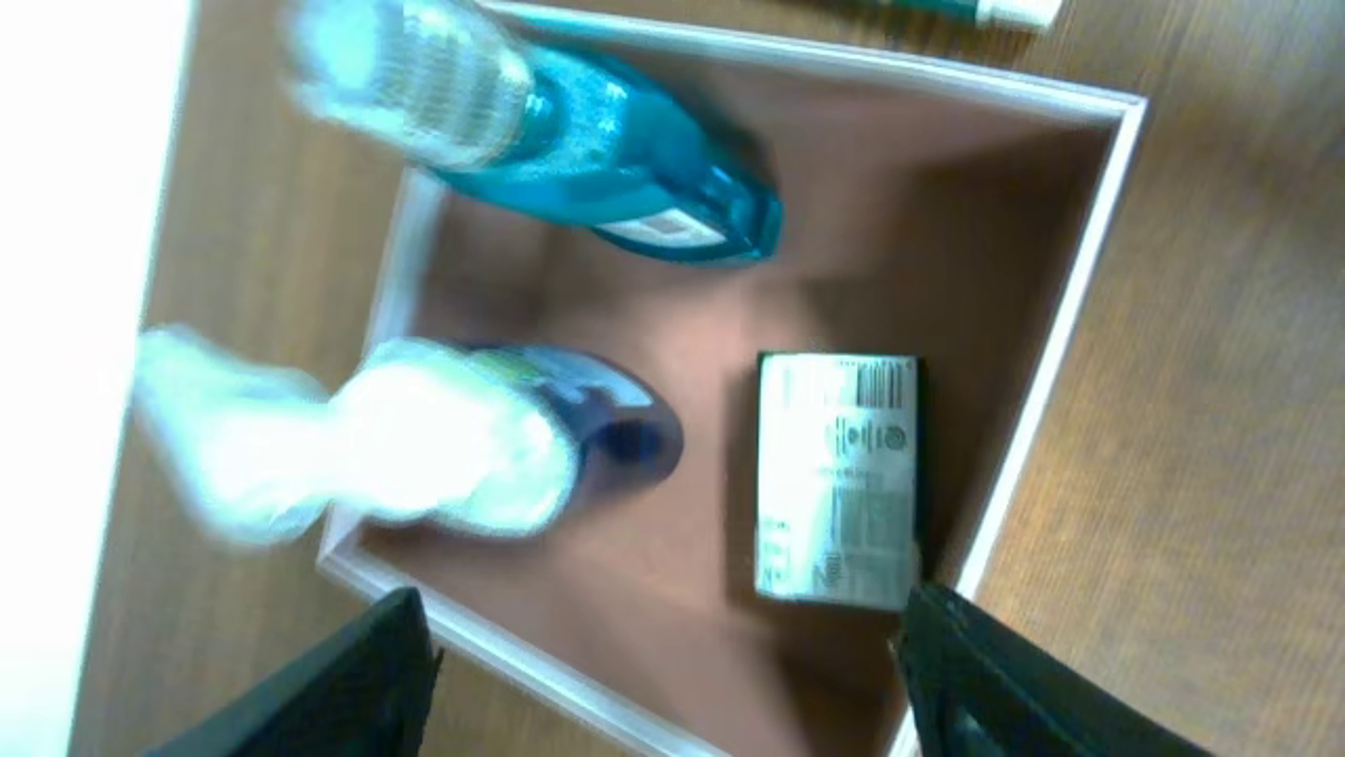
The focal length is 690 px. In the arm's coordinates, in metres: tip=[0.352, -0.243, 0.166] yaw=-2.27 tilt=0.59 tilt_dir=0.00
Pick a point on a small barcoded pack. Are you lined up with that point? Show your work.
Small barcoded pack: pixel (835, 482)
Going straight down, the gripper lands at: (850, 474)
Offset right in the image ≈ -0.005 m
Offset up in the image ≈ -0.003 m
Image right, in the arm's axes = (cos(yaw), sin(yaw)) = (cos(-2.27), sin(-2.27)) = (-0.644, -0.765)
Image up, in the arm's axes = (-sin(yaw), cos(yaw)) = (0.765, -0.644)
Move = offset right × image right + offset up × image up = -0.005 × (-0.644, -0.765) + (-0.003) × (0.765, -0.644) = (0.001, 0.006) m
Target = tip + move = (0.352, -0.243) + (0.001, 0.006) = (0.353, -0.237) m
Length of the move = √(0.001² + 0.006²) = 0.006 m
Lined up (within 0.02 m)? 0.006 < 0.02, so yes
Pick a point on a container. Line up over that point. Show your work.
Container: pixel (1051, 335)
Going straight down, the gripper lands at: (850, 474)
Offset right in the image ≈ 0.055 m
Offset up in the image ≈ 0.044 m
Image right, in the arm's axes = (cos(yaw), sin(yaw)) = (cos(-2.27), sin(-2.27)) = (-0.644, -0.765)
Image up, in the arm's axes = (-sin(yaw), cos(yaw)) = (0.765, -0.644)
Move = offset right × image right + offset up × image up = 0.055 × (-0.644, -0.765) + 0.044 × (0.765, -0.644) = (-0.002, -0.070) m
Target = tip + move = (0.352, -0.243) + (-0.002, -0.070) = (0.350, -0.313) m
Length of the move = √((-0.002)² + (-0.070)²) = 0.070 m
Lined up before moving (within 0.02 m)? 0.070 ≥ 0.02, so no
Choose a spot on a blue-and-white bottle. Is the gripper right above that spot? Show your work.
Blue-and-white bottle: pixel (484, 430)
Going straight down, the gripper lands at: (850, 474)
Offset right in the image ≈ -0.084 m
Offset up in the image ≈ 0.018 m
Image right, in the arm's axes = (cos(yaw), sin(yaw)) = (cos(-2.27), sin(-2.27)) = (-0.644, -0.765)
Image up, in the arm's axes = (-sin(yaw), cos(yaw)) = (0.765, -0.644)
Move = offset right × image right + offset up × image up = -0.084 × (-0.644, -0.765) + 0.018 × (0.765, -0.644) = (0.068, 0.053) m
Target = tip + move = (0.352, -0.243) + (0.068, 0.053) = (0.420, -0.190) m
Length of the move = √(0.068² + 0.053²) = 0.086 m
Lined up (within 0.02 m)? 0.086 ≥ 0.02, so no
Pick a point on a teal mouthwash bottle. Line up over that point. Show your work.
Teal mouthwash bottle: pixel (610, 156)
Going straight down, the gripper lands at: (850, 474)
Offset right in the image ≈ -0.035 m
Offset up in the image ≈ 0.082 m
Image right, in the arm's axes = (cos(yaw), sin(yaw)) = (cos(-2.27), sin(-2.27)) = (-0.644, -0.765)
Image up, in the arm's axes = (-sin(yaw), cos(yaw)) = (0.765, -0.644)
Move = offset right × image right + offset up × image up = -0.035 × (-0.644, -0.765) + 0.082 × (0.765, -0.644) = (0.085, -0.026) m
Target = tip + move = (0.352, -0.243) + (0.085, -0.026) = (0.437, -0.269) m
Length of the move = √(0.085² + (-0.026)²) = 0.089 m
Lined up before moving (within 0.02 m)? 0.089 ≥ 0.02, so no
